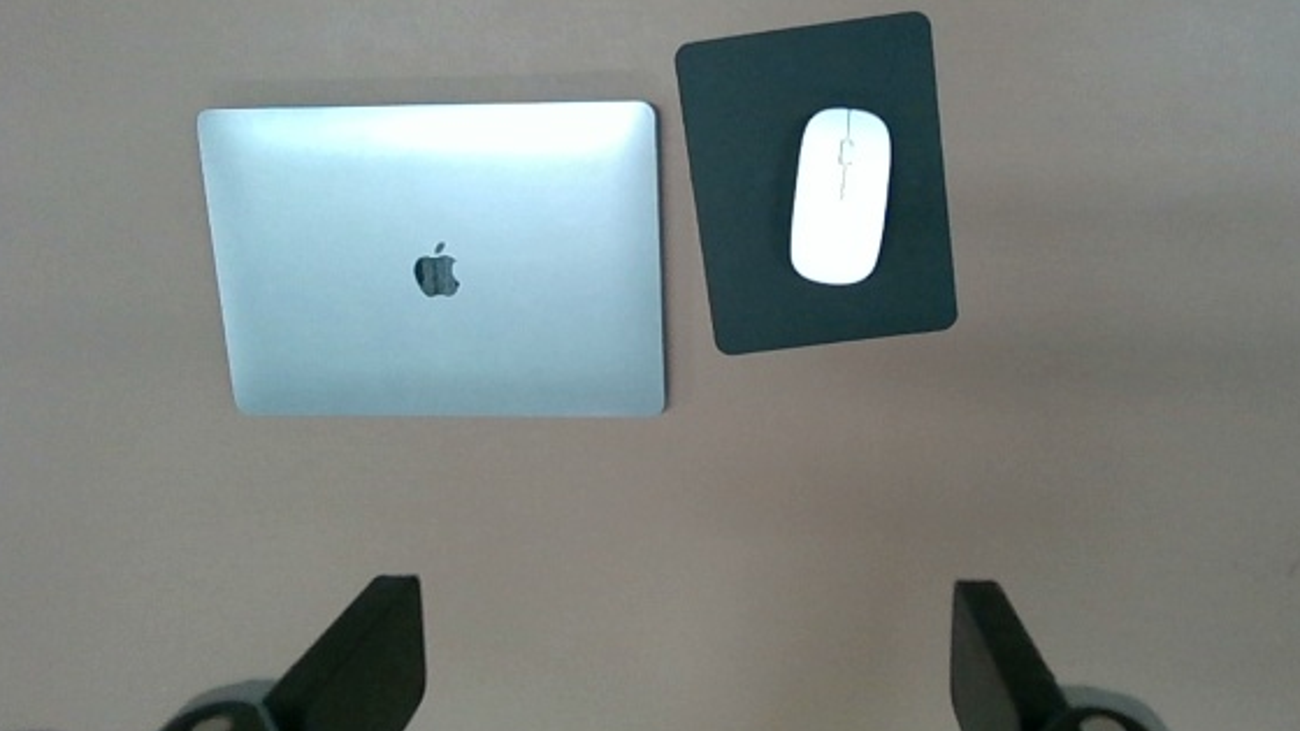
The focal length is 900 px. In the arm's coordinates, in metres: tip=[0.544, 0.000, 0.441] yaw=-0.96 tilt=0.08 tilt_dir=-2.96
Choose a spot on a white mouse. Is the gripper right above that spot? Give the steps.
White mouse: pixel (841, 193)
Spot straight below the gripper: (751, 269)
Gap right in the image ≈ 0.058 m
Gap up in the image ≈ 0.052 m
Image right, in the arm's axes = (cos(yaw), sin(yaw)) = (cos(-0.96), sin(-0.96)) = (0.574, -0.819)
Image up, in the arm's axes = (-sin(yaw), cos(yaw)) = (0.819, 0.574)
Move = gap right × image right + gap up × image up = 0.058 × (0.574, -0.819) + 0.052 × (0.819, 0.574) = (0.076, -0.018) m
Target = tip + move = (0.544, 0.000) + (0.076, -0.018) = (0.620, -0.018) m
Length of the move = √(0.076² + (-0.018)²) = 0.078 m
Lined up (within 0.02 m)? 0.078 ≥ 0.02, so no
